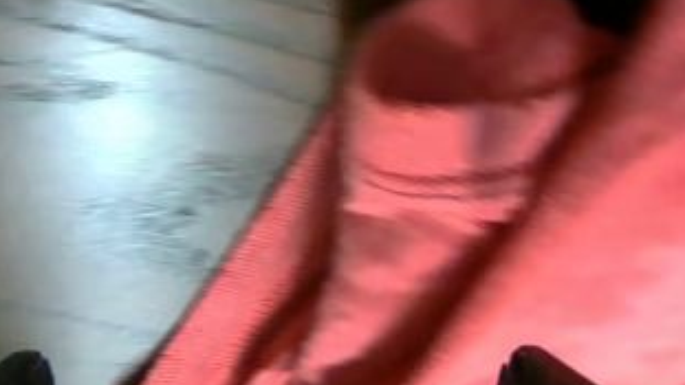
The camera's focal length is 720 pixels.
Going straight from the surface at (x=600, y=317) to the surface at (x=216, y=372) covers 10.1cm.
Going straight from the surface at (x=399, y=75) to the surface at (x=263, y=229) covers 6.7cm.
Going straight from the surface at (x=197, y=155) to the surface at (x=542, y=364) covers 8.0cm.
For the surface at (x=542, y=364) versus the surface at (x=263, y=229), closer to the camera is the surface at (x=542, y=364).
